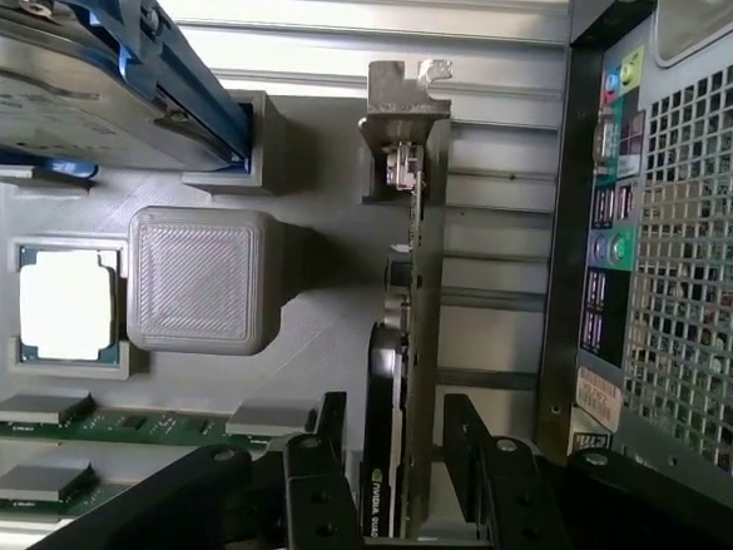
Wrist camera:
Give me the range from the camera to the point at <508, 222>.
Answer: about 240 millimetres
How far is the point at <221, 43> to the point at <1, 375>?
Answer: about 196 millimetres
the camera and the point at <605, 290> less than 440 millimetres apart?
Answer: yes
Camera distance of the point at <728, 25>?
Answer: about 140 millimetres
